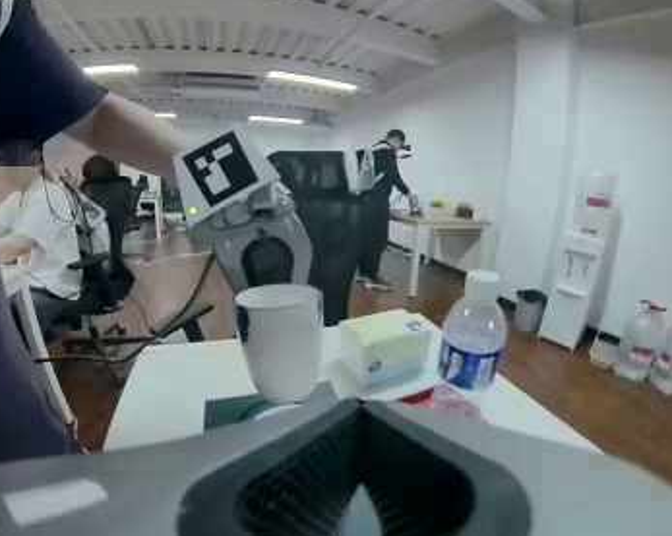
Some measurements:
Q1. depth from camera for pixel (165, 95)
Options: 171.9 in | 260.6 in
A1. 171.9 in

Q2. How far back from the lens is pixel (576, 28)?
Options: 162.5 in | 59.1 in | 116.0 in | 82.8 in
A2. 59.1 in

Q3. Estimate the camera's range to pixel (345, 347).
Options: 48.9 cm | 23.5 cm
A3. 48.9 cm

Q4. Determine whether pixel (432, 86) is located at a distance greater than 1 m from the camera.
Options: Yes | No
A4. Yes

